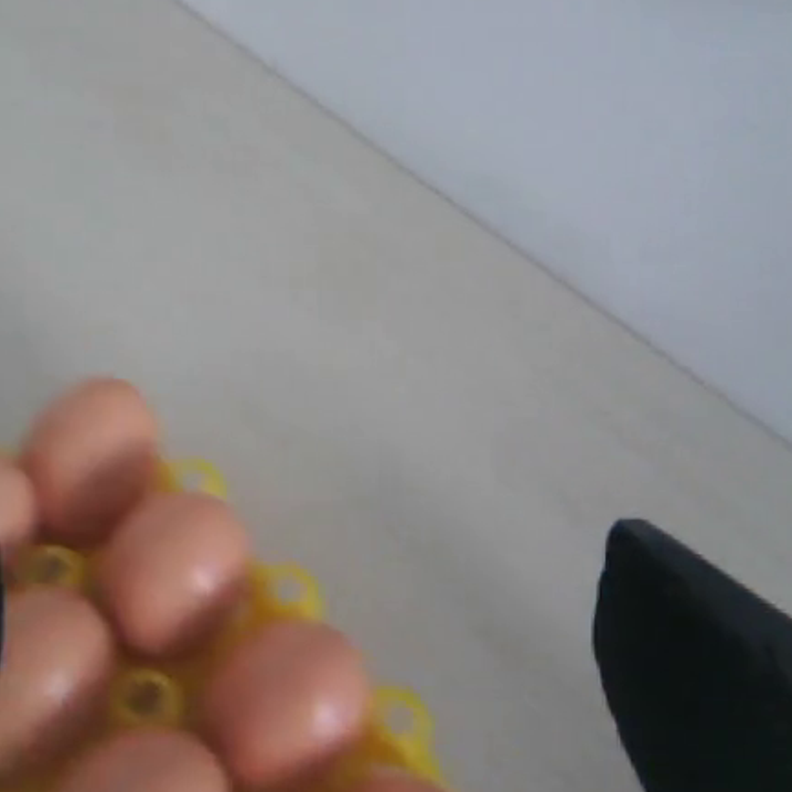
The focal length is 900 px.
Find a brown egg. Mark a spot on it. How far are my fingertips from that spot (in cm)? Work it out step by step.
Where the fingertips would meet: pixel (311, 579), depth ≈ 12.0 cm
Brown egg: pixel (288, 699), depth ≈ 21.9 cm
Ahead = object depth - fingertip depth = 21.9 - 12.0 = 9.9 cm
Right of the fingertips ≈ -0.6 cm
Down from the fingertips ≈ 5.5 cm
Total distance = √(ahead² + right² + down²) = √(9.9² + (-0.6)² + 5.5²) = 11.3 cm
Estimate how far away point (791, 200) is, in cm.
33.0
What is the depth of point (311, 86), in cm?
48.3
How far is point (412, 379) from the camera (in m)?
0.37
